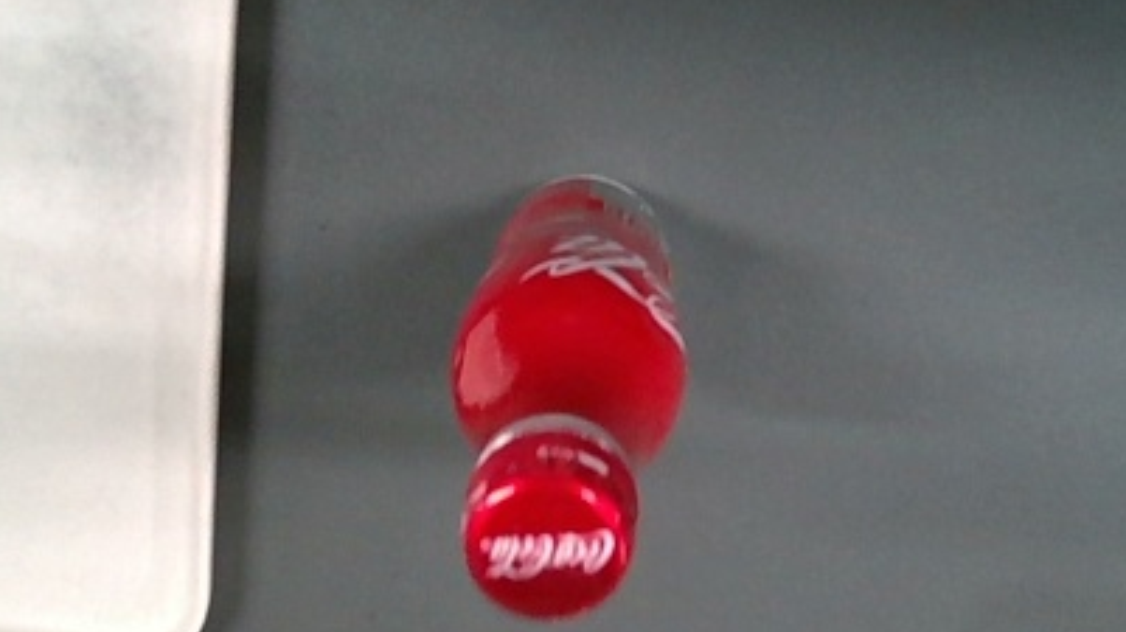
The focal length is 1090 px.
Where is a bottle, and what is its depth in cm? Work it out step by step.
Pixel: (568, 346)
Edges: (453, 397), (680, 397)
Apparent size = 680 − 453 = 227 px
True size ≈ 4.6 cm
Depth = focal length × true size ÷ apparent size = 1090 × 4.6 ÷ 227 = 22.1 cm
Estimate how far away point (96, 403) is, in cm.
34.7
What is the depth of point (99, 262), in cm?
33.4
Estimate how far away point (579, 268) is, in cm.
22.5
